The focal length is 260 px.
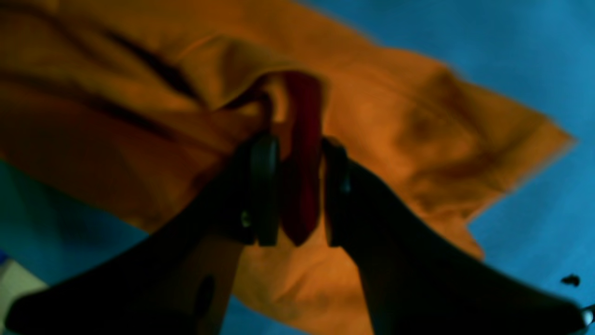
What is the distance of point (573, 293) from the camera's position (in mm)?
205

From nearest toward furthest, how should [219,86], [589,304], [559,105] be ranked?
[219,86]
[559,105]
[589,304]

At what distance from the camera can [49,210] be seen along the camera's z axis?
0.496 feet

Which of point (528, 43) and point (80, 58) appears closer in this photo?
point (80, 58)

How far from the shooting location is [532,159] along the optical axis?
129mm

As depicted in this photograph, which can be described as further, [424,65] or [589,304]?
[589,304]

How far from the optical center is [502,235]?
0.186 m

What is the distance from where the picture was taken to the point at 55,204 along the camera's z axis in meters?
0.151

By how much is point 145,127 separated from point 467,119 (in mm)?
160

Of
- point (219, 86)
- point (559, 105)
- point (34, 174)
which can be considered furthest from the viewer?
point (559, 105)

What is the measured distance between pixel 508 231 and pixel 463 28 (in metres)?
0.145

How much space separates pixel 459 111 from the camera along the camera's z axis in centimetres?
13.1

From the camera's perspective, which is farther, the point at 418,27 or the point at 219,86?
the point at 418,27

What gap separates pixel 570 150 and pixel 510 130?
0.315 feet

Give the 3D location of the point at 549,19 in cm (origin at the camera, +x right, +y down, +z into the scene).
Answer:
(15.8, -9.3, 15.6)

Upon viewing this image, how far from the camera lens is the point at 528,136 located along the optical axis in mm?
127

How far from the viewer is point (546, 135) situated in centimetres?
12.7

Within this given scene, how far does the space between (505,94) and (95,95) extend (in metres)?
0.231

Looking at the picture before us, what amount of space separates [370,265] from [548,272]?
219mm

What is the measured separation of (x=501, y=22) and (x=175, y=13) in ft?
0.617

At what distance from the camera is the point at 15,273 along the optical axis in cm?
15.8

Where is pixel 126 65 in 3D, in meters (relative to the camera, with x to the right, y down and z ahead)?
(-0.079, -0.047, 0.116)

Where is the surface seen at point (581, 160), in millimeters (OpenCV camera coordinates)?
(202, -5, 178)
